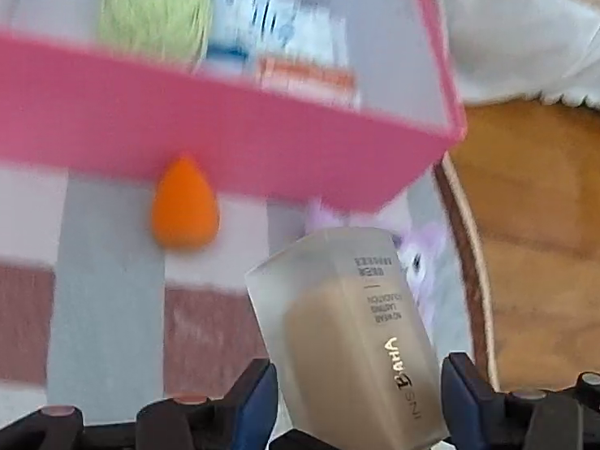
Question: Suppose the picture is mirrored left-to-right. Is the bottle at pixel <349, 330> then to the right or left of the orange teardrop sponge?
(1) right (2) left
Answer: 2

Question: Suppose a depth sensor read the bottle at pixel <349, 330> as exactly as far away as the orange teardrop sponge, and the reading for the orange teardrop sponge was accurate. Was the reading for the bottle at pixel <349, 330> too low or too high?
(1) too low (2) too high
Answer: 2

Question: If a crop mistakenly cut the orange teardrop sponge out of the photo, which half was kept, right or left?
(1) right (2) left
Answer: 1

Question: A helper must lay a rope straight from the camera to one object. Which requires the longest rope, the bottle at pixel <349, 330> or the orange teardrop sponge?
(1) the orange teardrop sponge (2) the bottle
Answer: 1

